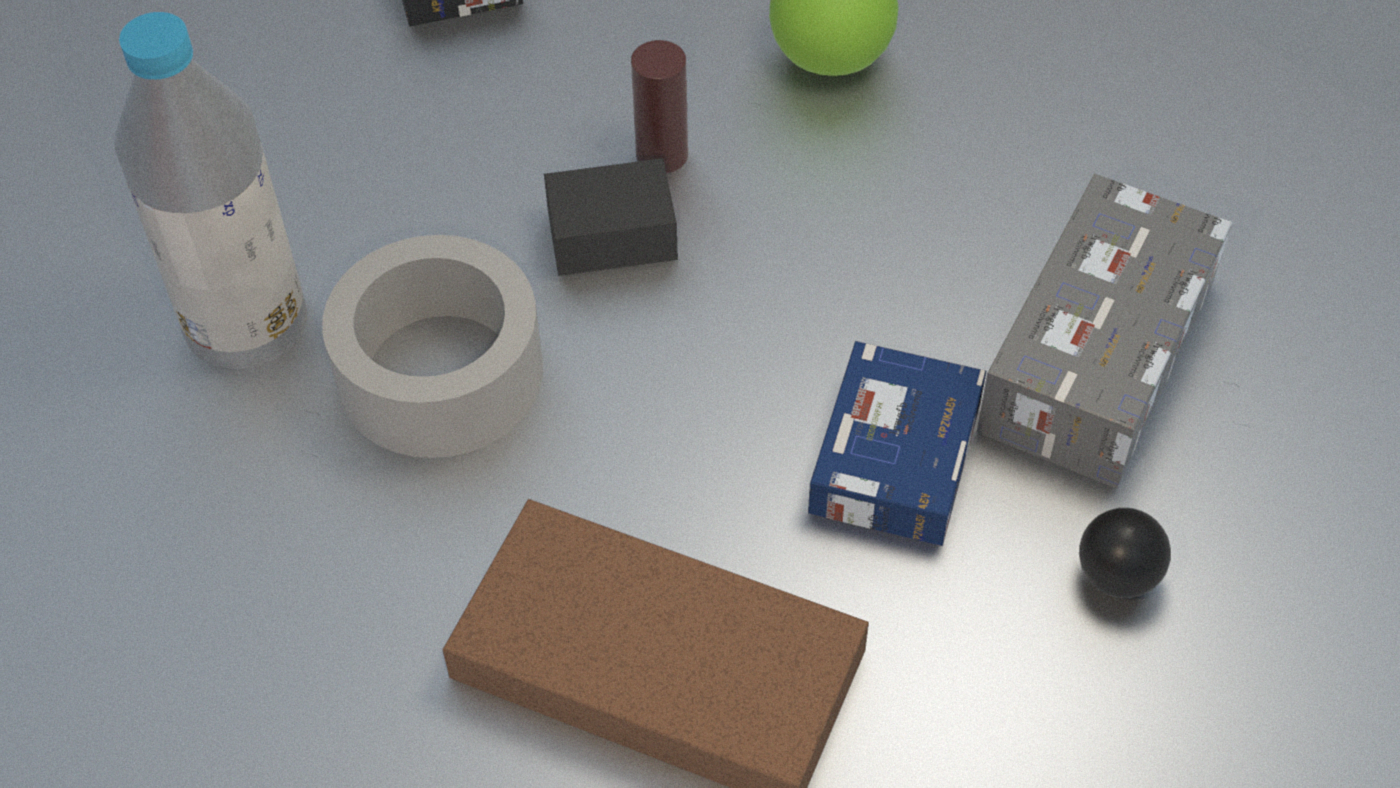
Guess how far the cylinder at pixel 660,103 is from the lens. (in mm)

1045 millimetres.

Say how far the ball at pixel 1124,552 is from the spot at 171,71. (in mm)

486 millimetres.

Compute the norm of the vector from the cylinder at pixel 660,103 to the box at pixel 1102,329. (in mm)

269 millimetres.

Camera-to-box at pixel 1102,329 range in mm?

955 millimetres.

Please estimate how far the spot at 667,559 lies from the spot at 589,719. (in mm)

84 millimetres.

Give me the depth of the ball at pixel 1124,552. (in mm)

895 millimetres.

